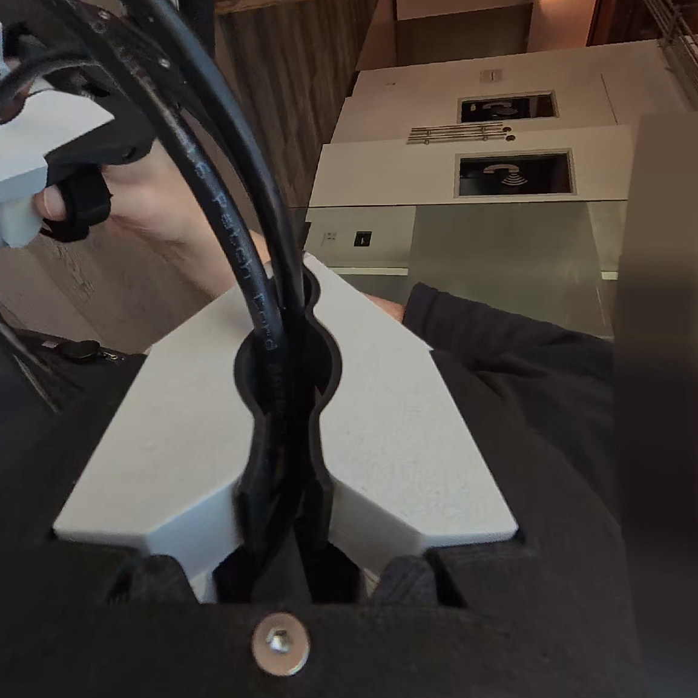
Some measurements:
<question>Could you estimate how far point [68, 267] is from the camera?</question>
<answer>1.44 m.</answer>
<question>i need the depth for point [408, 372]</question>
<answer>0.09 m.</answer>
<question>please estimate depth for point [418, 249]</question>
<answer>2.80 m.</answer>
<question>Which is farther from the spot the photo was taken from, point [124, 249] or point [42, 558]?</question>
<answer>Point [124, 249].</answer>
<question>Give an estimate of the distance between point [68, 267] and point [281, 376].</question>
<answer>1.61 m.</answer>
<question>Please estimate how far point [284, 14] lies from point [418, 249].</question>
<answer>1.91 m.</answer>
